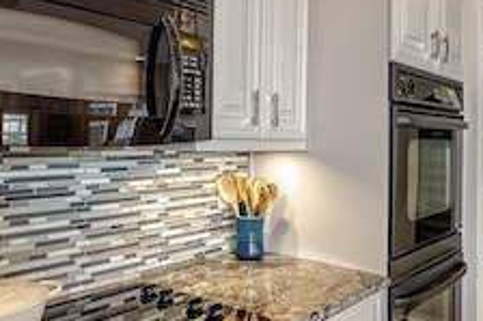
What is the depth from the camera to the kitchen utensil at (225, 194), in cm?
196.3
